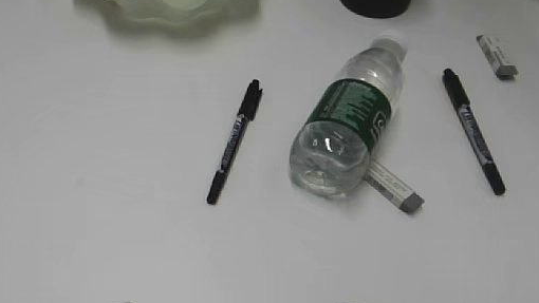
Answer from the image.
Tell me if the bottle at (x=333, y=146) is wider than 8.8 centimetres. Answer in JSON.
Answer:
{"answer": false}
